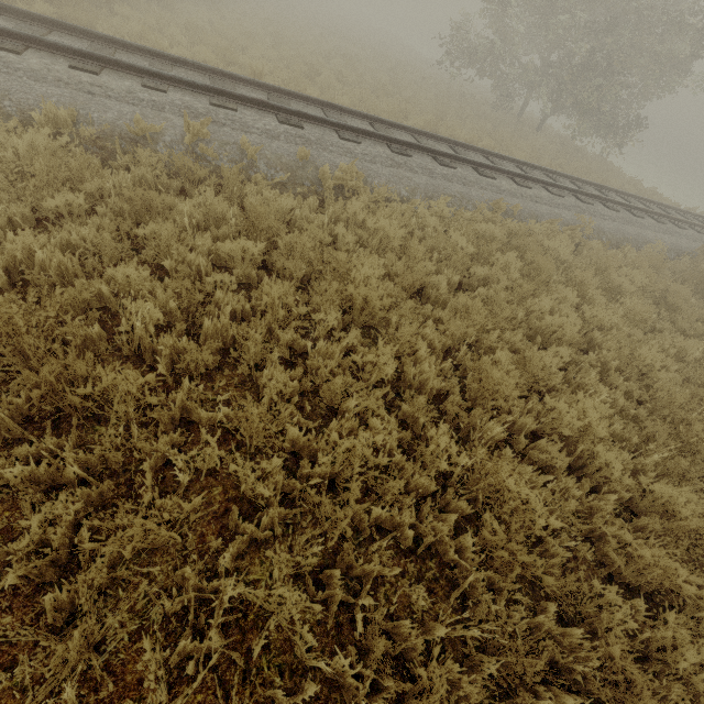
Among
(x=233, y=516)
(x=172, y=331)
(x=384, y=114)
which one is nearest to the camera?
(x=233, y=516)

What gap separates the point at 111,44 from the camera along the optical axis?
7410 mm

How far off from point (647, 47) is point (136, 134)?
73.2ft

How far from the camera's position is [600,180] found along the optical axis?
1638cm

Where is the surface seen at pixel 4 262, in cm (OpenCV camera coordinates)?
(-345, -89, 350)

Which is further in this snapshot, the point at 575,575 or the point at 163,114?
the point at 163,114

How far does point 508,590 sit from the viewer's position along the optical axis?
3.09 metres

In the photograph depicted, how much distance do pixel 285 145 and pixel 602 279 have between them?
7.57 metres

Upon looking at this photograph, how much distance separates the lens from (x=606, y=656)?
261 centimetres

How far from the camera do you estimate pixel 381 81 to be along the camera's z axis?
1576 cm

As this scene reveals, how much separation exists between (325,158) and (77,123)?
418 cm

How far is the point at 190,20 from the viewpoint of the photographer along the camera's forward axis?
1205 cm

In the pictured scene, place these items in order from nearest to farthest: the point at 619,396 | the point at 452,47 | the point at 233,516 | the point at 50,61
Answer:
1. the point at 233,516
2. the point at 619,396
3. the point at 50,61
4. the point at 452,47

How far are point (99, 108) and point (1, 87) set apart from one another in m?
1.21

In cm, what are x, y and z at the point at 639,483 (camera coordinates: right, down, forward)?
(355, 162, 435)

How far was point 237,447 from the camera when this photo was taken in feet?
10.6

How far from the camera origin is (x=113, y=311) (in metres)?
3.82

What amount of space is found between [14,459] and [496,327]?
5629 mm

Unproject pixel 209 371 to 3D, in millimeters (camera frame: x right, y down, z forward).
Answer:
(-1488, 201, 3678)

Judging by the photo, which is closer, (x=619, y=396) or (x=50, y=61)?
(x=619, y=396)

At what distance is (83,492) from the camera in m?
2.40

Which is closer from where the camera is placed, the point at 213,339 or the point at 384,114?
the point at 213,339
